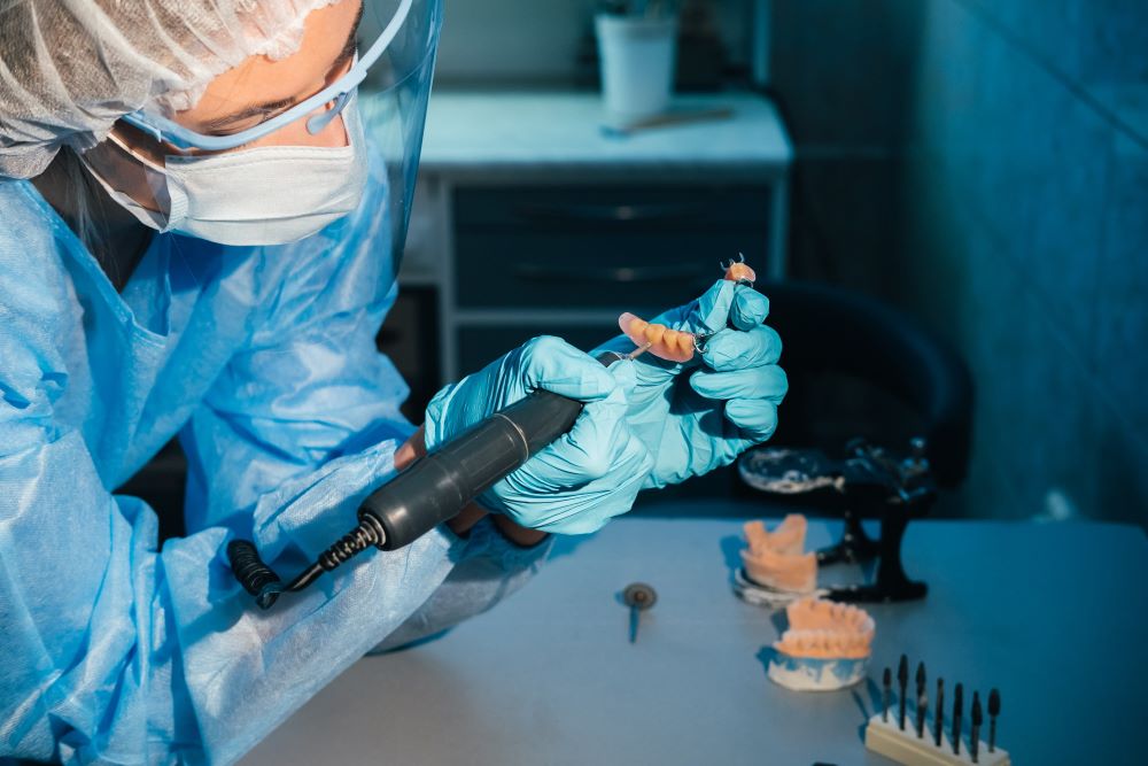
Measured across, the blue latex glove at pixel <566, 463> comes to 95mm.
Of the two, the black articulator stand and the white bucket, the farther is the white bucket.
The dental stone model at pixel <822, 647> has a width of 62mm.
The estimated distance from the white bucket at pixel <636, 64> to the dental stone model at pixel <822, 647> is 1078mm.
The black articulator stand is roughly 90mm across.
